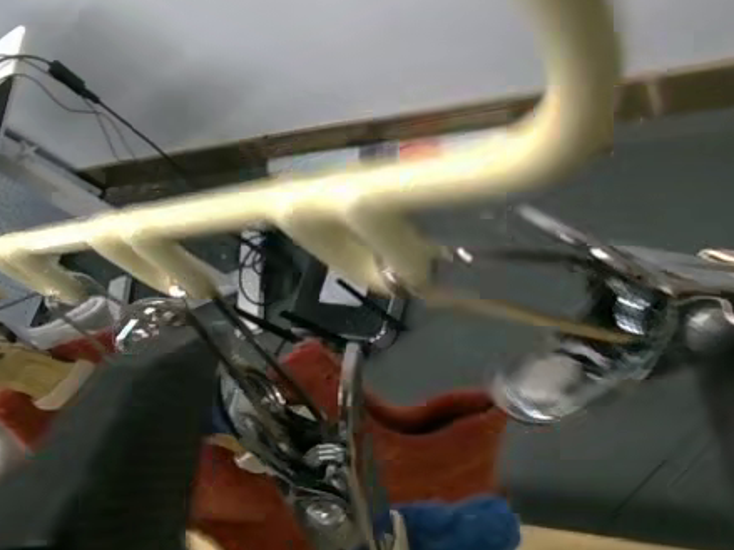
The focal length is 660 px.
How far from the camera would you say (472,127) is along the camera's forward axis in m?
1.212

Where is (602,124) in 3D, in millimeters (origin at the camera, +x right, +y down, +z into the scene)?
(33, -21, 89)

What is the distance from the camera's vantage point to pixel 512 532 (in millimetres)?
164

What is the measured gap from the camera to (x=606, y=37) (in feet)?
0.298

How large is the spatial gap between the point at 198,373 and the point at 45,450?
0.025 m

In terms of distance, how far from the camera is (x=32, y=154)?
3.646 feet

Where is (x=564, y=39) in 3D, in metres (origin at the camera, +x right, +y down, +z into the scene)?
(0.028, -0.033, 0.091)

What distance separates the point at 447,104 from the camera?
1.171 metres

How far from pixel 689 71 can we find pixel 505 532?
1001mm

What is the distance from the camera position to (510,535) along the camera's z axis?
163mm

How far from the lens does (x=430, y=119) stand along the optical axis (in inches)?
47.88

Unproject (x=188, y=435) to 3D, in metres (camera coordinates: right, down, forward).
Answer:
(-0.024, 0.022, 0.091)

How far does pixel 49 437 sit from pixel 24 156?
1163 millimetres

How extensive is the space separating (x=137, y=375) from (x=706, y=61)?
107.0cm

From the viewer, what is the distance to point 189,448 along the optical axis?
0.091 meters

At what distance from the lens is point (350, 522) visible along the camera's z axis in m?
0.131
